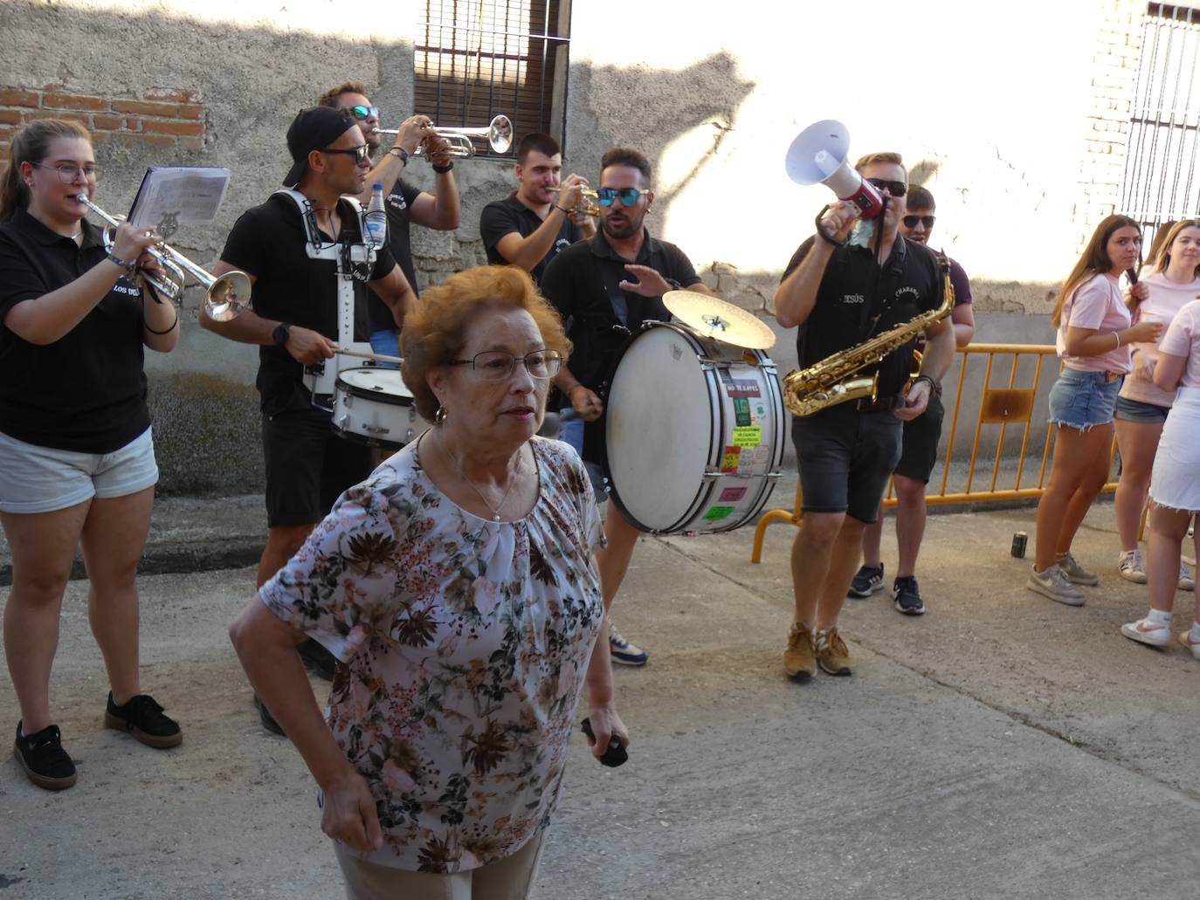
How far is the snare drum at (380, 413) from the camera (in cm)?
370.3
